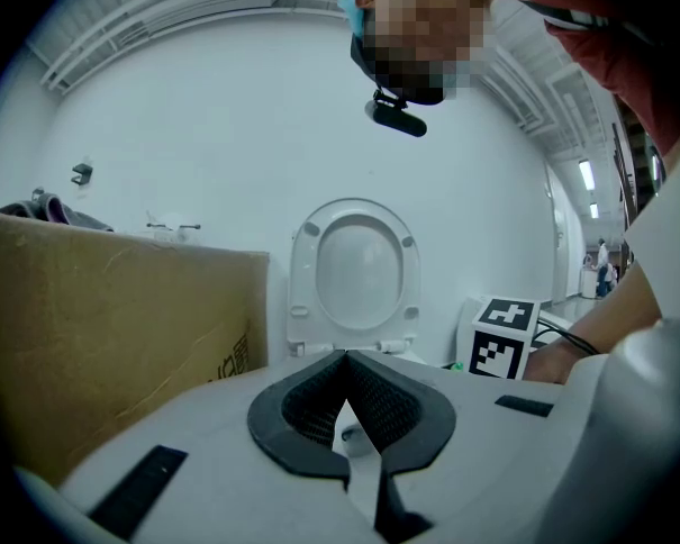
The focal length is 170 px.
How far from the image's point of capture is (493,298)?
61.5 cm

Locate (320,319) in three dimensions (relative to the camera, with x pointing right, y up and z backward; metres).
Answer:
(-0.044, -0.111, -0.386)

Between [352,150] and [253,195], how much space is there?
448 millimetres

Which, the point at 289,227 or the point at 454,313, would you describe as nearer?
the point at 289,227

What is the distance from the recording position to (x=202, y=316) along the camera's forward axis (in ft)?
0.620

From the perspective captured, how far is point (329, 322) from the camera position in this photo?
39.1 centimetres

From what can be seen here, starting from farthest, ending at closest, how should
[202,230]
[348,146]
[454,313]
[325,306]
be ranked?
[454,313], [348,146], [202,230], [325,306]

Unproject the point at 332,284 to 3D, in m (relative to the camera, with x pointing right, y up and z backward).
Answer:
(-0.019, -0.031, -0.410)

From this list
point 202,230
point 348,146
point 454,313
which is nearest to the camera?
point 202,230

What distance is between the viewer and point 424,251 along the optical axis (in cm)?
72.7

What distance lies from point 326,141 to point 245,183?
1.227ft

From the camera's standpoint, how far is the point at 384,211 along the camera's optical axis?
1.447 feet

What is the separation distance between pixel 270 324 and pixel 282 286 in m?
0.152

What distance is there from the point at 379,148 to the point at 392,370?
2.780 feet

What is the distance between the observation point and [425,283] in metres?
0.740

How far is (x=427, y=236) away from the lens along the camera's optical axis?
0.725 metres

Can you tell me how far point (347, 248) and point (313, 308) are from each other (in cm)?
16.9

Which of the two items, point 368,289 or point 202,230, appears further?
point 202,230

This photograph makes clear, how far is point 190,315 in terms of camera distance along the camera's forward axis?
0.525ft

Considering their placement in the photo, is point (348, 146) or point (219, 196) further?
point (348, 146)

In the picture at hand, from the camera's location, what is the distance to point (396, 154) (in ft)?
2.201

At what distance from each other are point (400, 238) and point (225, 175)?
0.670 meters

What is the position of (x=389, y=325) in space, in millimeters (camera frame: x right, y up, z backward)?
(129, -140, -426)
